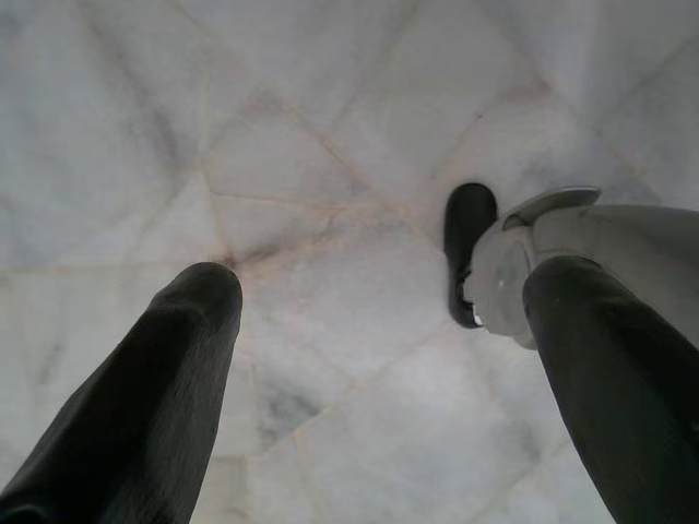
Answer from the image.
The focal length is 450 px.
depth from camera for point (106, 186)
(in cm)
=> 61.2 cm
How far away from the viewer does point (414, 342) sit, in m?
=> 0.610 m
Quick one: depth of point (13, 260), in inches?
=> 25.4 in
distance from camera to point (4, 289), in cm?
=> 65.5 cm
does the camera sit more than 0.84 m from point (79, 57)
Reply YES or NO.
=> NO
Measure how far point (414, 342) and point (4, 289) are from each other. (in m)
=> 0.611 m
